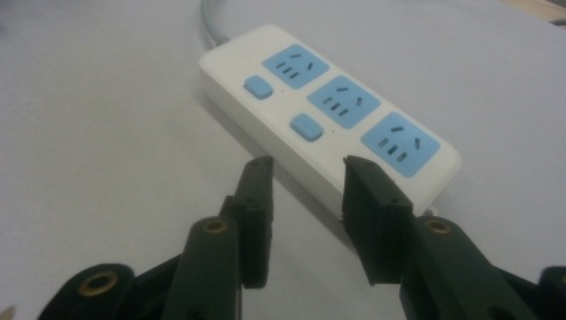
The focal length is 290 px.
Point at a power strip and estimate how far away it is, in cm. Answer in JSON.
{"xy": [317, 118], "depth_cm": 16.9}
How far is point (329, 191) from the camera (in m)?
0.155
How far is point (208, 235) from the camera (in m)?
0.066
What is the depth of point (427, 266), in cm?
6.1
